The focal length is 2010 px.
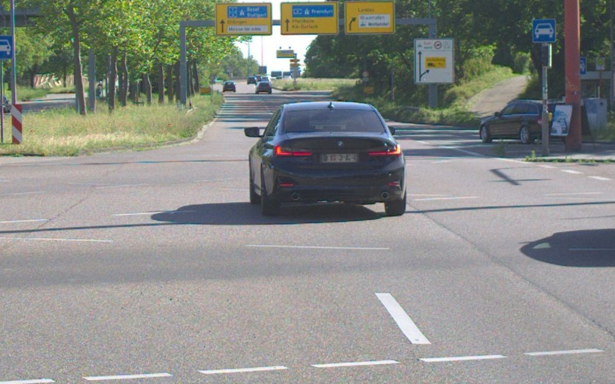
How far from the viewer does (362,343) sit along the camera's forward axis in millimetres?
12708

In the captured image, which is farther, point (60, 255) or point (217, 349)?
point (60, 255)

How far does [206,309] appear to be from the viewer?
1455 cm

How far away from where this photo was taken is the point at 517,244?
68.0 ft

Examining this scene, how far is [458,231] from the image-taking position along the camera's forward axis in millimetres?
22574

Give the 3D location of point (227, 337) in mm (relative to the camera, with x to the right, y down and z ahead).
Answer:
(-517, 932, 12967)

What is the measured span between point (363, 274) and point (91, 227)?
21.1 feet

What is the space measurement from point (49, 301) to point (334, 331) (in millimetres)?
2667

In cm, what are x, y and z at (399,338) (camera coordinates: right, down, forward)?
(59, 93, 1297)

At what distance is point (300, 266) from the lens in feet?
59.7

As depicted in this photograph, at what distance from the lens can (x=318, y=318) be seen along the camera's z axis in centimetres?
1402

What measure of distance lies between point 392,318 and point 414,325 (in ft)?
1.45

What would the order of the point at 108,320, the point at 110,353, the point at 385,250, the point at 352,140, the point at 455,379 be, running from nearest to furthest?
the point at 455,379 < the point at 110,353 < the point at 108,320 < the point at 385,250 < the point at 352,140

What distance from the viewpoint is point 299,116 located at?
83.7 feet

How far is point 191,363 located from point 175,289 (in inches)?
165

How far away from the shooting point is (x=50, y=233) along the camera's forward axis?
22.0 m

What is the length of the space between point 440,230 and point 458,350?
1029cm

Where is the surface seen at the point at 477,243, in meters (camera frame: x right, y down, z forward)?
(1.76, 0.53, 20.85)

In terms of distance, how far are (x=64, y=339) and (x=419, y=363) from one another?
2363 mm

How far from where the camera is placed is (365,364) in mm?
11955

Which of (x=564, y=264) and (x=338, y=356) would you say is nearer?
(x=338, y=356)

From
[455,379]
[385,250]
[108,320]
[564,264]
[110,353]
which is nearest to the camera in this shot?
[455,379]

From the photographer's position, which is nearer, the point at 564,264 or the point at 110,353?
the point at 110,353
